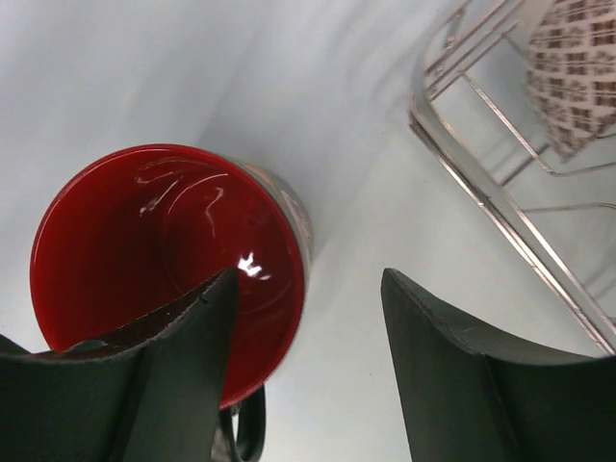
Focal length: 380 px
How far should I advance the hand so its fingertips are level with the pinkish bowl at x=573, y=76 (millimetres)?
55 mm
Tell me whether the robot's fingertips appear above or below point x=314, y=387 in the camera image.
above
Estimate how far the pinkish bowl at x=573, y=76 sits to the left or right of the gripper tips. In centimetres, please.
10.4 cm to the right
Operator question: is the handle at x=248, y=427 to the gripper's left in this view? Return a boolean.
true
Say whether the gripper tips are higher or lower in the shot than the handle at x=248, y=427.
higher
